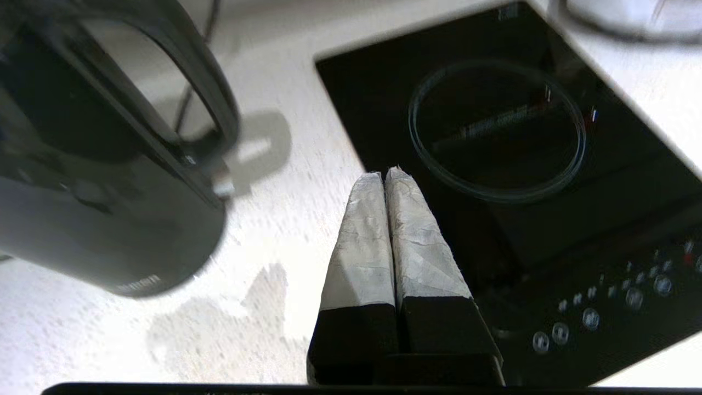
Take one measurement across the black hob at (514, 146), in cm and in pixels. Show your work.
Actual size ~ 41.5 cm
Opposite edges: (434, 26), (651, 352)
Size in pixels = sqrt((651 - 434)**2 + (352 - 26)**2) = 392 px
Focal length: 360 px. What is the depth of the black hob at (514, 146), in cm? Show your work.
Distance = focal length * actual size / size in pixels = 360 * 41.5 / 392 = 38.1 cm
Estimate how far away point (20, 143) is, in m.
0.163
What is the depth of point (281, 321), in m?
0.312
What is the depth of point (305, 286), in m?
0.325
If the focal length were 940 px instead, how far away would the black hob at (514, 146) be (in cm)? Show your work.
Distance = focal length * actual size / size in pixels = 940 * 41.5 / 392 = 99.5 cm
